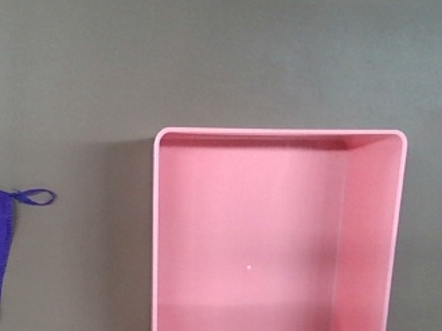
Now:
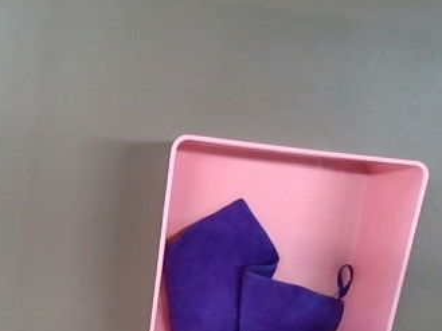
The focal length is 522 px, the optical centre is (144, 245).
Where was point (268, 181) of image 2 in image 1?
[250, 167]
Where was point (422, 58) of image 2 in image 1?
[385, 31]
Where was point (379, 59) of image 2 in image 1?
[344, 36]
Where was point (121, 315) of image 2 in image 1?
[120, 318]
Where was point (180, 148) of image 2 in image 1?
[163, 141]
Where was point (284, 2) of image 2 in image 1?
out of view
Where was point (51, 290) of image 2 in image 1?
[46, 301]
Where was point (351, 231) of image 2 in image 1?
[336, 207]
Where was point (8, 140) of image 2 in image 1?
out of view
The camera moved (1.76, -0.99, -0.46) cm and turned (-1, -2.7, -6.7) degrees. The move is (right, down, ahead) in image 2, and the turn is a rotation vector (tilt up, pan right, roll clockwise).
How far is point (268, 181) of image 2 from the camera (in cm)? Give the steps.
Match in image 1: (250, 167)
Lens distortion: small
With the camera's turn undone = (250, 167) rotated by (1, 2.7, 6.7) degrees = (285, 171)
Parallax in x = 285 - 268 = 17 px
Pixels from centre = 285 - 144 = 141 px
Depth = (focal length * move right - pixels from centre * move ahead) / parallax = (522 * 1.76 - 141 * (-0.46)) / 17 = (918.72 - (-64.86)) / 17 = 983.58 / 17 = 57.9 cm
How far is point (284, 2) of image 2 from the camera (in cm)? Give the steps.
Match in image 1: out of view, so can't triangulate
Depth ~ 53.1 cm
